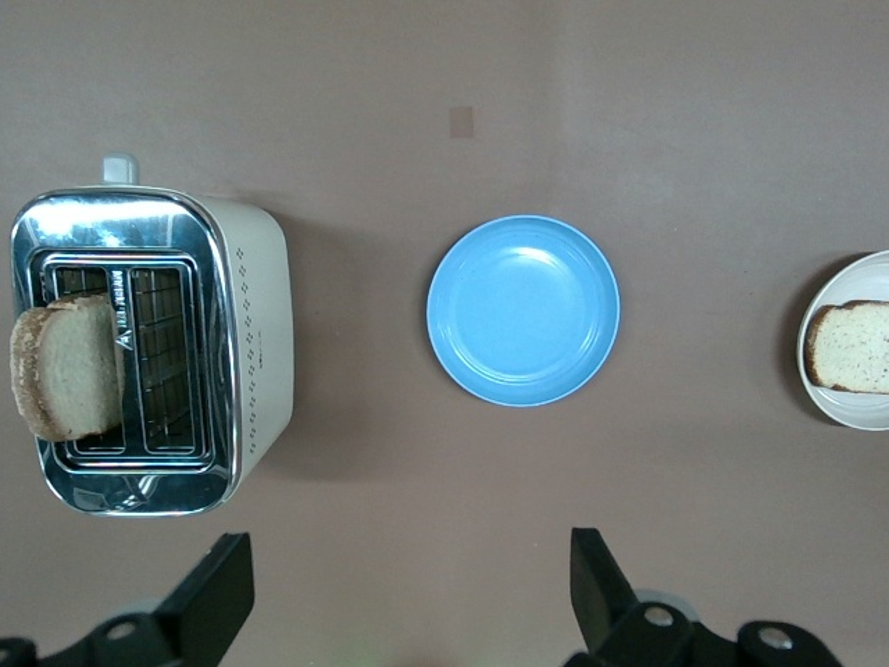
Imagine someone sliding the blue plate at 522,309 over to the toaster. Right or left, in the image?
left
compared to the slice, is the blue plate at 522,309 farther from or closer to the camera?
farther
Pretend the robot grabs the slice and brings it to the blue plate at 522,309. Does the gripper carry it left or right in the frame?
right
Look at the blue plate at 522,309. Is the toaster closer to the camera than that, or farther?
closer
